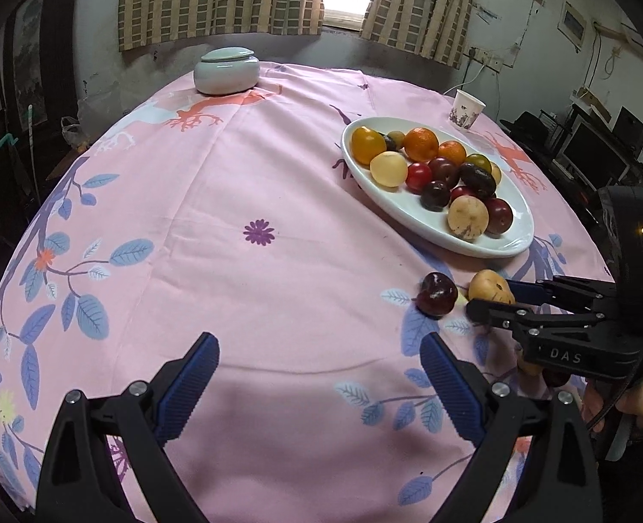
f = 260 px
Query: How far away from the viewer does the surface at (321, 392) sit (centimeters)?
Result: 14.1 cm
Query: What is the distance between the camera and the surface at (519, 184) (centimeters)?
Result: 35.7 cm
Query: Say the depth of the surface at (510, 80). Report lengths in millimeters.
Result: 877 mm
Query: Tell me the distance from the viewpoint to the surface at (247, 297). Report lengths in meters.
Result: 0.171 m
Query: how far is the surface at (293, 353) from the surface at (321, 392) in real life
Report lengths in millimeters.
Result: 30 mm
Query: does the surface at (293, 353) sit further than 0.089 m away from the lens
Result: Yes
